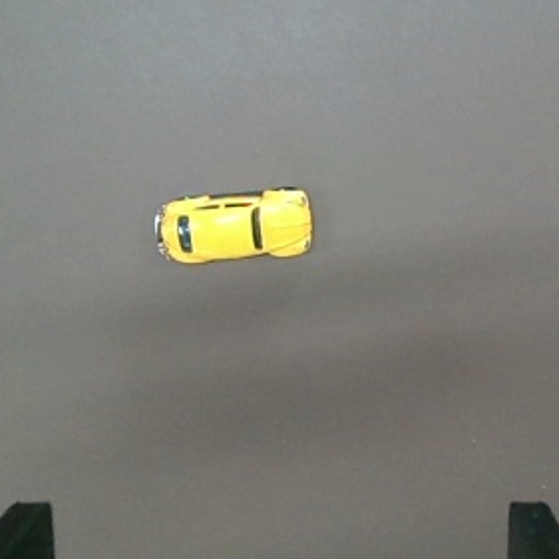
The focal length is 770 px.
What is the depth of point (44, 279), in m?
0.561
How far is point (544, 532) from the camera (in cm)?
13.2
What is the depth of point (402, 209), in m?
0.564
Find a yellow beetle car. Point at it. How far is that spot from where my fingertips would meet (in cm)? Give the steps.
Where the fingertips would meet: at (284, 515), depth ≈ 16.4 cm
Yellow beetle car: at (199, 229), depth ≈ 53.1 cm
Ahead = object depth - fingertip depth = 53.1 - 16.4 = 36.7 cm
Right of the fingertips ≈ -8.1 cm
Down from the fingertips ≈ -5.8 cm
Straight-line distance = sqrt(ahead^2 + right^2 + down^2) = sqrt(36.7^2 + (-8.1)^2 + (-5.8)^2) = 38.0 cm
